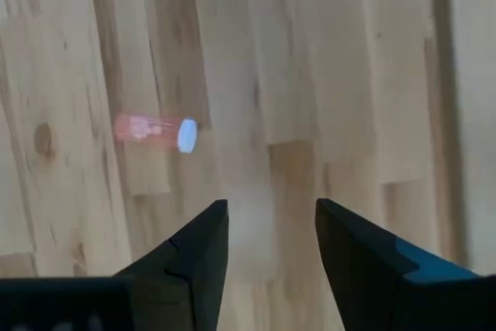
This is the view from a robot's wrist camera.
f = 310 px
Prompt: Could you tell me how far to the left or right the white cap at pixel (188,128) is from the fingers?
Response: left 5.8 cm

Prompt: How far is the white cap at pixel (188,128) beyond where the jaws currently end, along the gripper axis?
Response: 14.9 cm

